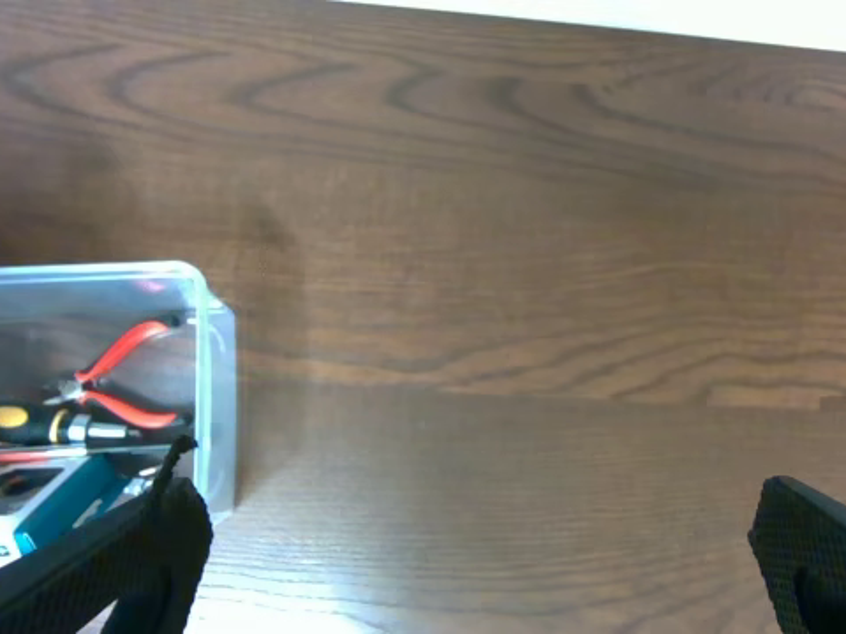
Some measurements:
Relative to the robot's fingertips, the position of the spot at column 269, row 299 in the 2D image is higher.
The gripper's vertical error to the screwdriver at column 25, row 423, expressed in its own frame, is 16.4 cm down.
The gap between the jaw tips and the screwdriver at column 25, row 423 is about 44.0 cm.
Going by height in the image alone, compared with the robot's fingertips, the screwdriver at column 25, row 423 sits higher.
